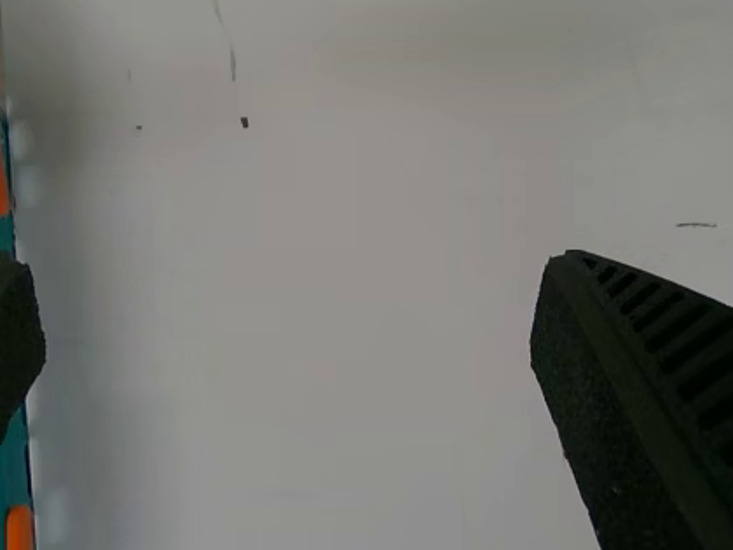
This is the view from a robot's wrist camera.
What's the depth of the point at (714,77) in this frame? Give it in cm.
39.6 cm

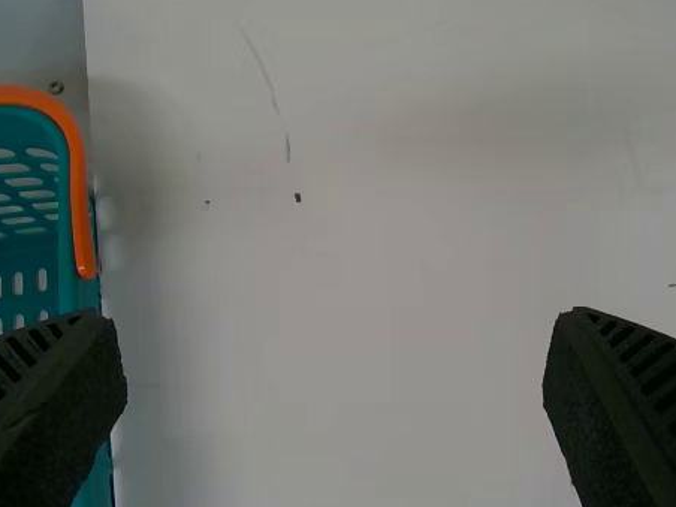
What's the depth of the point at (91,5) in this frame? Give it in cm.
42.9 cm

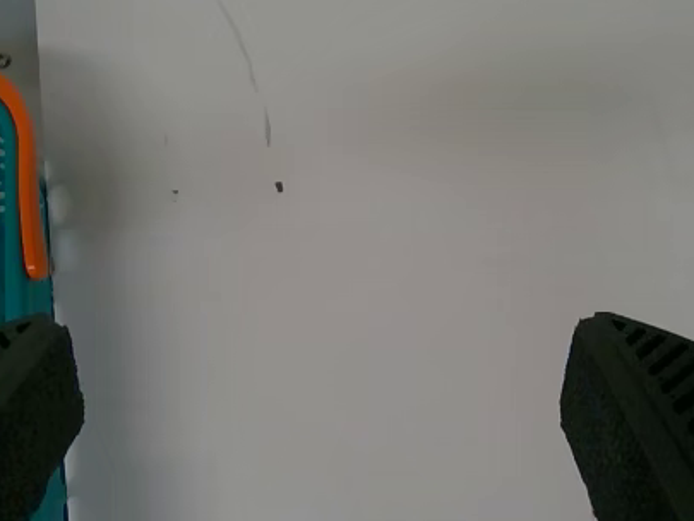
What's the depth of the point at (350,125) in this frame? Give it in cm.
39.3 cm

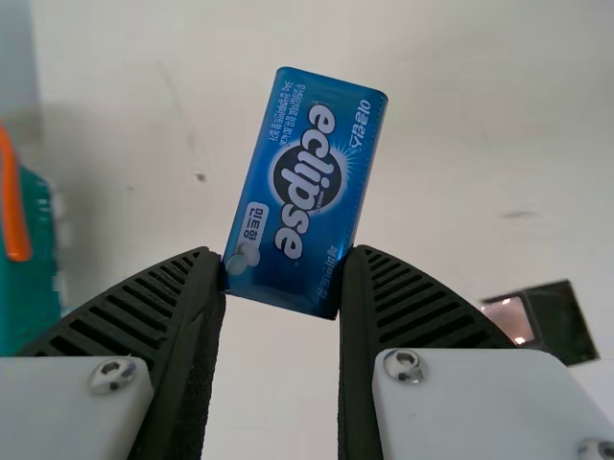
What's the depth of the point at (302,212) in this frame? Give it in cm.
11.7 cm

